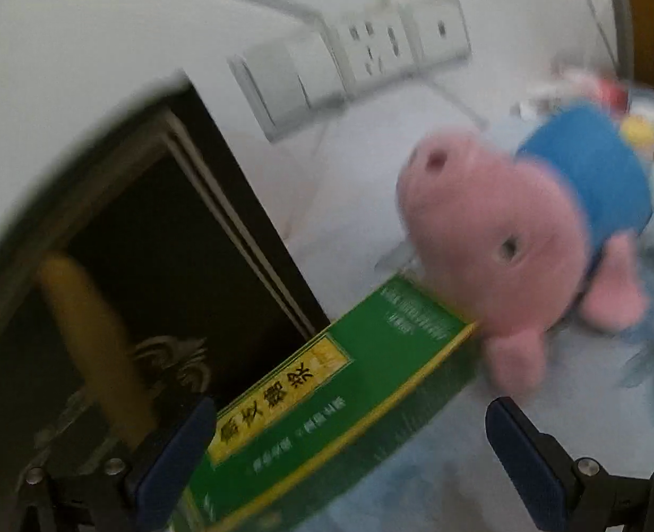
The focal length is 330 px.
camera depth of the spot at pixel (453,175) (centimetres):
12.0
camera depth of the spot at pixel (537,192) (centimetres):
12.3
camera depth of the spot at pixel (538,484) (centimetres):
5.8
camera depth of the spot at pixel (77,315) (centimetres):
8.5
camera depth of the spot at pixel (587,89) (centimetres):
26.6
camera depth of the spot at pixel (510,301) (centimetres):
12.7
